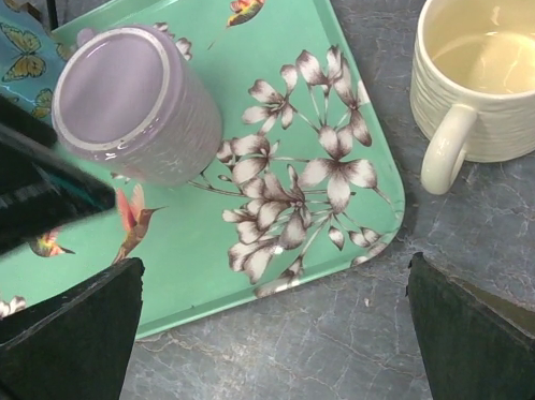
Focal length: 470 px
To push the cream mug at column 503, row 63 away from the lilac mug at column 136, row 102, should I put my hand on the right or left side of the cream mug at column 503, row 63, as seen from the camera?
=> left
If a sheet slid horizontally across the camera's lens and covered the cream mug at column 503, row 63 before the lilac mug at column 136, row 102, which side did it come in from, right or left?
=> right
